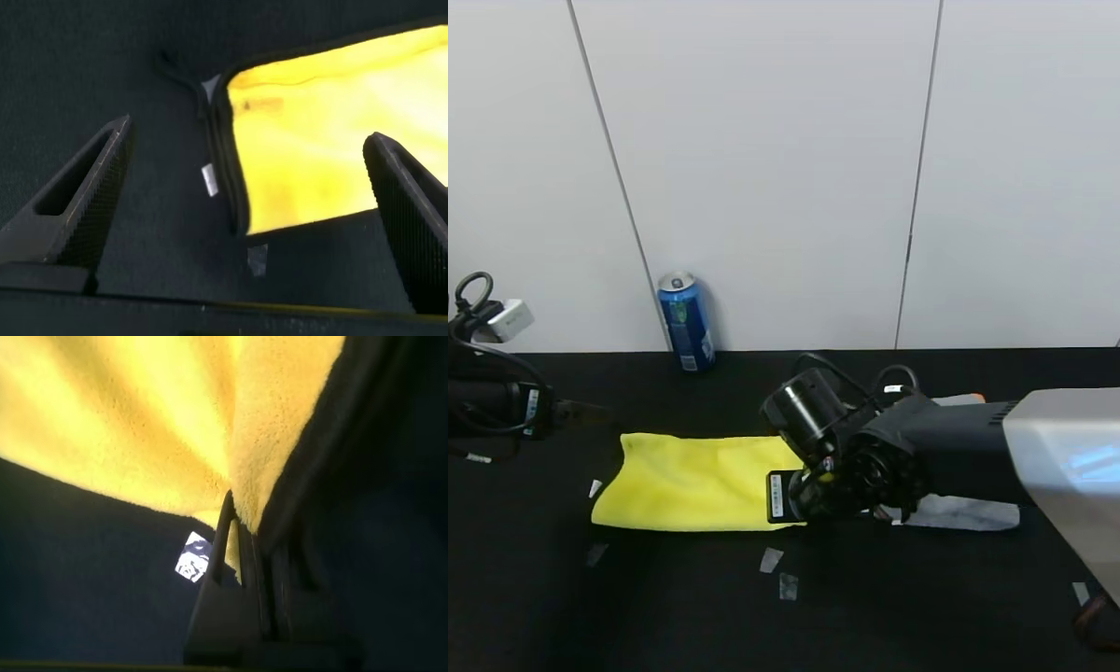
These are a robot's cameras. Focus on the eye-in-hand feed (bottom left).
**hey which is further back, the yellow towel at pixel column 123, row 420 or pixel column 334, row 552**
The yellow towel at pixel column 123, row 420, by depth.

**Compare the depth of pixel column 393, row 503 and pixel column 199, row 555. Which is farther?**
I think pixel column 199, row 555.

**What's the depth to pixel column 397, row 636?**
That's 141 millimeters.

**Give me the depth of pixel column 40, row 440.**
Estimated at 191 millimeters.

**depth check: pixel column 101, row 469 vs pixel column 410, row 609, which is farther**
Pixel column 101, row 469 is the farther one.

**Can you estimate how far pixel column 410, row 609 is from pixel column 397, row 636?**
About 16 millimeters, straight-line.

